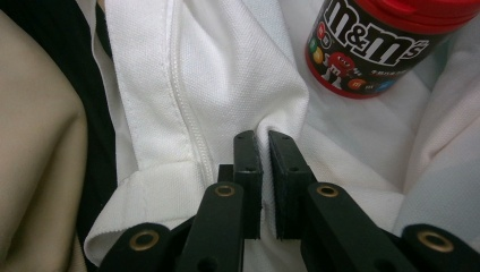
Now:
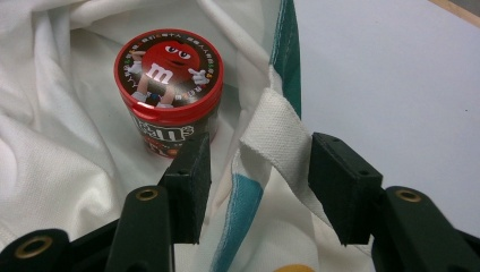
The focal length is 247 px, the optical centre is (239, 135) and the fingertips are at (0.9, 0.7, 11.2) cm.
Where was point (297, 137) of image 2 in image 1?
out of view
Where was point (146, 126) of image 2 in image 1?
[364, 31]
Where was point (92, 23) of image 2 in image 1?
out of view
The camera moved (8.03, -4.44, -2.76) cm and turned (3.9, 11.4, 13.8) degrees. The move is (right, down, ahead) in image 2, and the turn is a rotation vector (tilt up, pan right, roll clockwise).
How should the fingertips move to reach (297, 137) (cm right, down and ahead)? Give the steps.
In image 1: out of view, so can't triangulate
Depth by eye ~ 9.9 cm
Right of the camera = (x - centre x) * depth / focal length = (297 - 239) * 9.9 / 247 = 2.3 cm
Down from the camera = (y - centre y) * depth / focal length = (137 - 135) * 9.9 / 247 = 0.1 cm
From the fingertips = (right, down, depth) - fingertips = (2.3, 0.1, 9.9) - (0.9, 0.7, 11.2) = (1.4, -0.6, -1.3) cm
Would closing now pinch that exact spot? yes
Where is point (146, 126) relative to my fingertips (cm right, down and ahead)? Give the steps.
In image 1: (364, 31)
Lens distortion: small
Without the rotation = (364, 31) rotated by (-3.9, -11.4, -13.8) degrees = (282, 38)
Parallax in x = 282 - 146 = 136 px
Pixels from centre = 282 - 239 = 43 px
Depth = (focal length * move right - pixels from centre * move ahead) / parallax = (247 * 8.03 - 43 * (-2.76)) / 136 = (1983.41 - (-118.68)) / 136 = 2102.09 / 136 = 15.5 cm
Right of the camera = (x - centre x) * depth / focal length = (146 - 239) * 15.5 / 247 = -5.8 cm
Down from the camera = (y - centre y) * depth / focal length = (126 - 135) * 15.5 / 247 = -0.6 cm
From the fingertips = (right, down, depth) - fingertips = (-5.8, -0.6, 15.5) - (0.9, 0.7, 11.2) = (-6.7, -1.3, 4.3) cm
Would closing now pinch that exact spot? no
